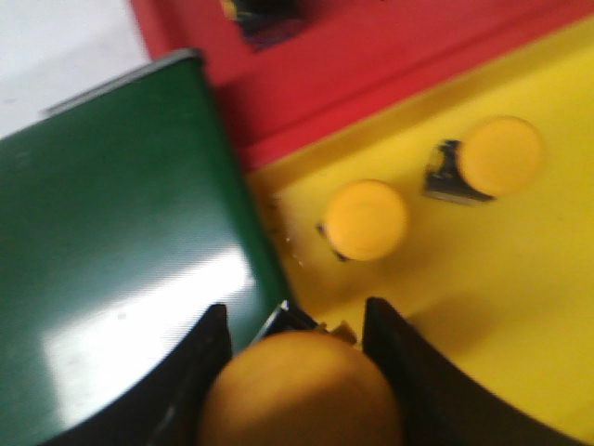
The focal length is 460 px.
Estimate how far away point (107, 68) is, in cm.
30.3
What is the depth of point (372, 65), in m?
0.291
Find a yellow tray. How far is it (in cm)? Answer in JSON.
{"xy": [492, 279], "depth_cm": 27.8}
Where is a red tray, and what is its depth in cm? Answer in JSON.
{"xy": [364, 55], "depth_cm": 29.2}
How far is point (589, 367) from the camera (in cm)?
27.1
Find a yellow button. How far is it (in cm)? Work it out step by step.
Pixel: (366, 218)
Edge pixels: (347, 257), (385, 183)
Apparent size = √((385 − 347)² + (257 − 183)²) = 83 px
Actual size ≈ 3.8 cm
Distance from the camera = focal length × actual size / apparent size = 460 × 3.8 / 83 = 21.1 cm
